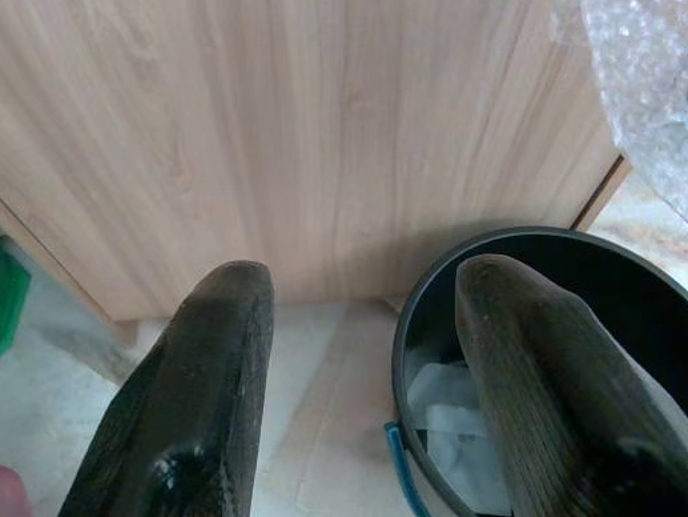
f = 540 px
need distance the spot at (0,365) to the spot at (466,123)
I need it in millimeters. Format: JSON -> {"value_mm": 692}
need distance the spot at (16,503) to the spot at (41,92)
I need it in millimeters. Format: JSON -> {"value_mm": 430}
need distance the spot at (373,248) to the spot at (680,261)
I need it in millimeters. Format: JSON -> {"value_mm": 526}
